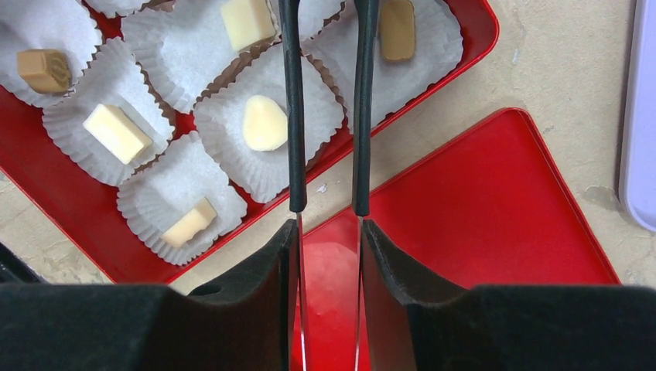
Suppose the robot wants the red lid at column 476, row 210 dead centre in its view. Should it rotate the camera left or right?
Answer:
Right.
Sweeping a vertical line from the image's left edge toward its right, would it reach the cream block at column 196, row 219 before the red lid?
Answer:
Yes.
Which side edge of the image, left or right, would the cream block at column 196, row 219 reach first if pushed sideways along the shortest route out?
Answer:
Left.
